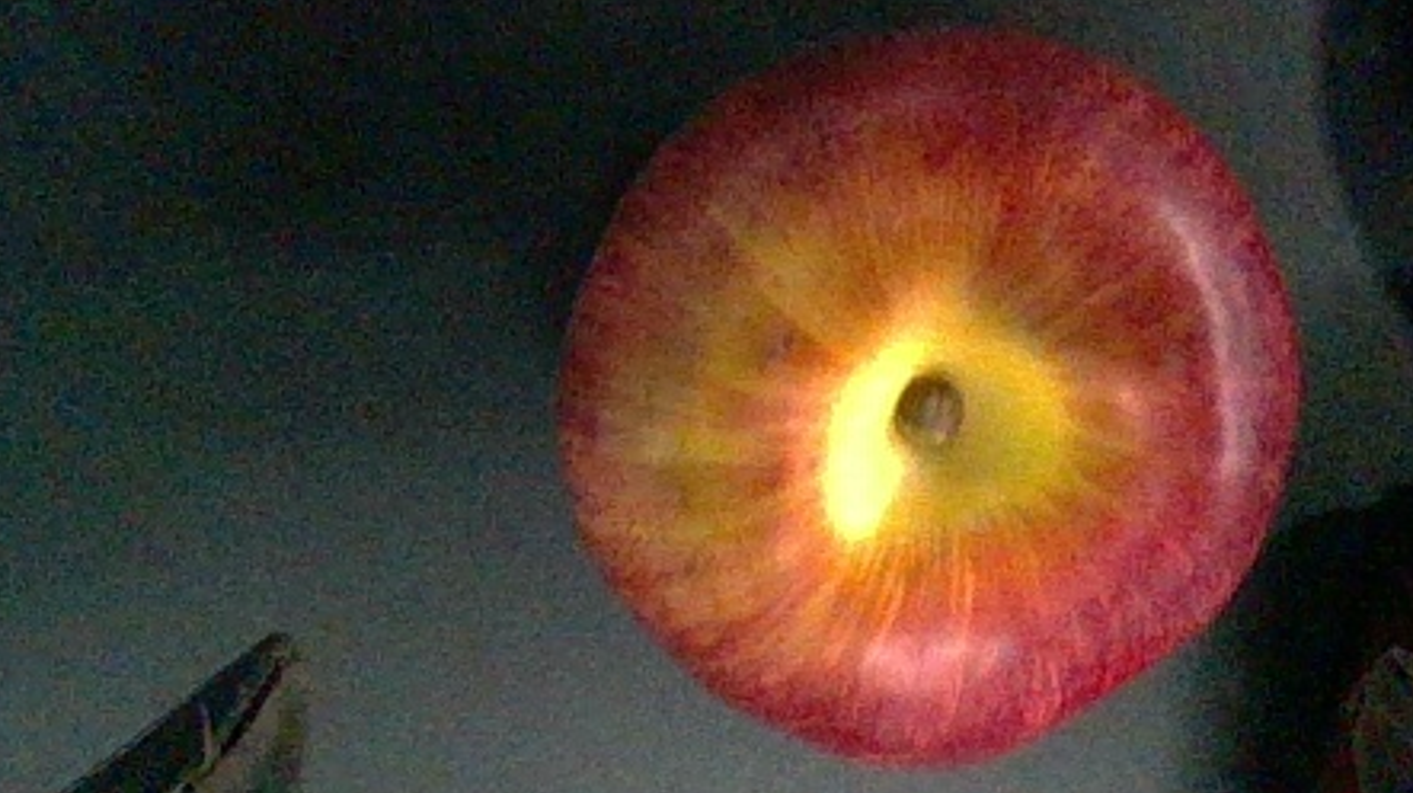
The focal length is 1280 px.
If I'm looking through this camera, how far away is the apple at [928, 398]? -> 12.0 cm
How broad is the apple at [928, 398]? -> 7.2 cm
